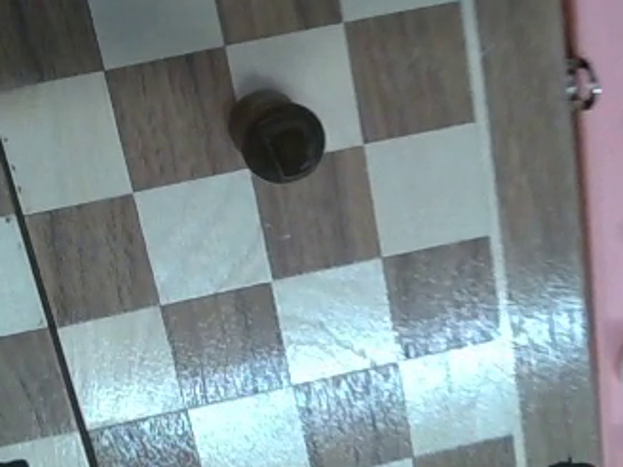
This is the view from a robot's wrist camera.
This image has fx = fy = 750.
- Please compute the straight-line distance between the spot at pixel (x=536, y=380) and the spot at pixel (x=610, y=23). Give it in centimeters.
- approx. 10.4 centimeters
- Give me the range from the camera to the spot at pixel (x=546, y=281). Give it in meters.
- approx. 0.207 meters
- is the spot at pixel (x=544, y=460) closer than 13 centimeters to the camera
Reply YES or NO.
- NO
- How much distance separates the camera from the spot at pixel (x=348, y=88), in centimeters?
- approx. 18.7 centimeters
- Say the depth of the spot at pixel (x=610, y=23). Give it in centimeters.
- approx. 21.3 centimeters
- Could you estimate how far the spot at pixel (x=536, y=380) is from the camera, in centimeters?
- approx. 21.5 centimeters
